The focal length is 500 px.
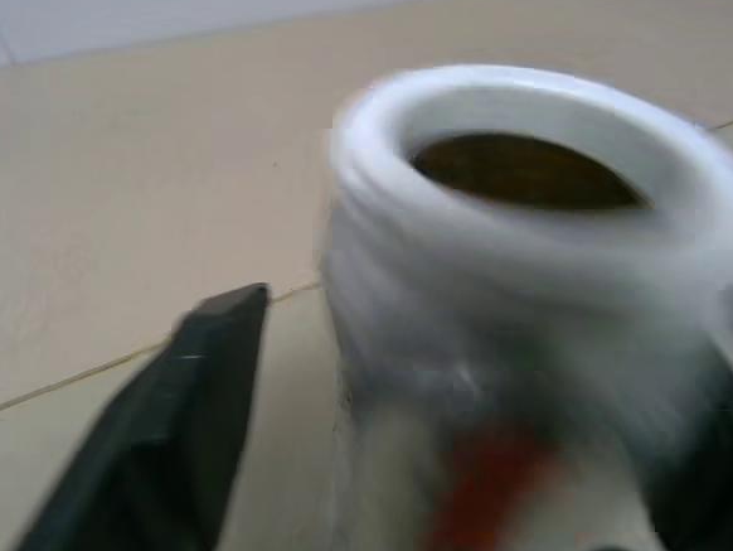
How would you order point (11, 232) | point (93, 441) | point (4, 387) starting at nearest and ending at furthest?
point (93, 441)
point (4, 387)
point (11, 232)

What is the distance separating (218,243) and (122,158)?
0.12 metres

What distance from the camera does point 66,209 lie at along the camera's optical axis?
25.6 cm

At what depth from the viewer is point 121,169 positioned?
0.29m

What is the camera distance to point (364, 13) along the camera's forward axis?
0.53 meters

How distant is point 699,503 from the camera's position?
69 millimetres

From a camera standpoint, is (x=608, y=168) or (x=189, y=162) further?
(x=189, y=162)

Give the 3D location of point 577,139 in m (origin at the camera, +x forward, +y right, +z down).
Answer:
(0.073, 0.031, -0.020)

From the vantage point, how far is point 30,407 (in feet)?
0.55

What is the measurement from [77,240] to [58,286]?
0.108 feet

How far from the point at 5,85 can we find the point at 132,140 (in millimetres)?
186

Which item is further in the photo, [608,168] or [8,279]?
[8,279]

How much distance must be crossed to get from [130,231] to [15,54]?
0.31 metres

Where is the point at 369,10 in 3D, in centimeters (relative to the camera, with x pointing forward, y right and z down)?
(53.4, 0.4, -28.8)

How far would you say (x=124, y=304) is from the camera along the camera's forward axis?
20.4cm

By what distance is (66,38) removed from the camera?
1.412 ft

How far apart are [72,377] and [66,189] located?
140 millimetres

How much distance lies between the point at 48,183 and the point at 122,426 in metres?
0.27

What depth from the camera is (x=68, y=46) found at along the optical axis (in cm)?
43.5

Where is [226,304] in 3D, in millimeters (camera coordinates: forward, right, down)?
(82, -23, 5)

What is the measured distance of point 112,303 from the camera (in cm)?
20.5

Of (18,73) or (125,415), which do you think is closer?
(125,415)

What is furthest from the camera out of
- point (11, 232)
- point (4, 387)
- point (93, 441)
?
point (11, 232)
